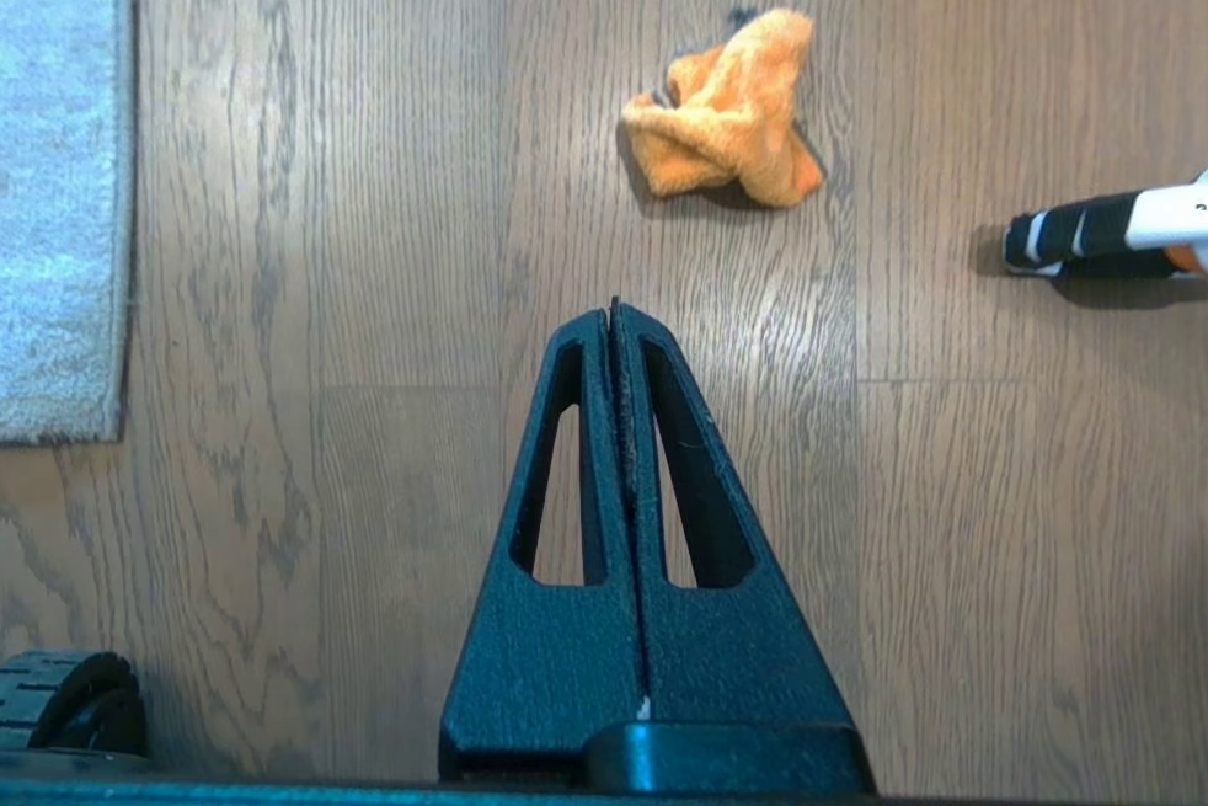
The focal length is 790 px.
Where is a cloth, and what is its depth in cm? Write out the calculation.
Location: (722, 111)
Edges: (621, 120), (795, 107)
Size in pixels = sqrt((795 - 621)^2 + (120 - 107)^2) = 174 px
Real size ≈ 11.3 cm
Depth = focal length * real size / size in pixels = 790 * 11.3 / 174 = 51.3 cm
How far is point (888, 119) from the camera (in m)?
0.561
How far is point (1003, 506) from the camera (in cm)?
55.0
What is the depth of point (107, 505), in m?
0.567
